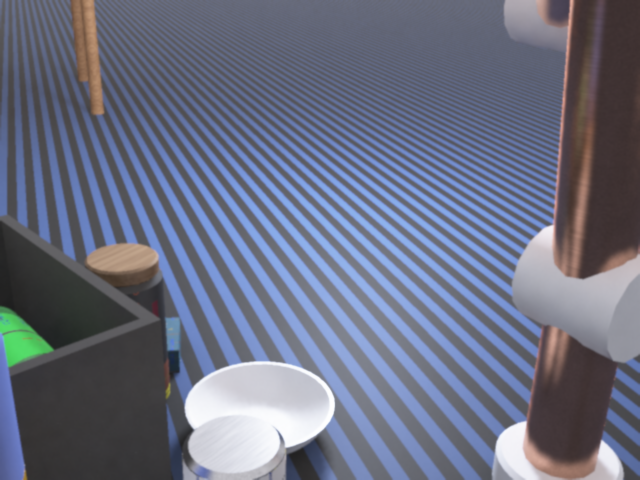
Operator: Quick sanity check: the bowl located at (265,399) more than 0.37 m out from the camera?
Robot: yes
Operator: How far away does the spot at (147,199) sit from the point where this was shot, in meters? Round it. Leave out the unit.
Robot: 1.22
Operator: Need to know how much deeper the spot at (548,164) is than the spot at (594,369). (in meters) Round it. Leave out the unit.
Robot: 0.91
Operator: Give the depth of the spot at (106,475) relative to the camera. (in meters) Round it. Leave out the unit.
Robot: 0.54
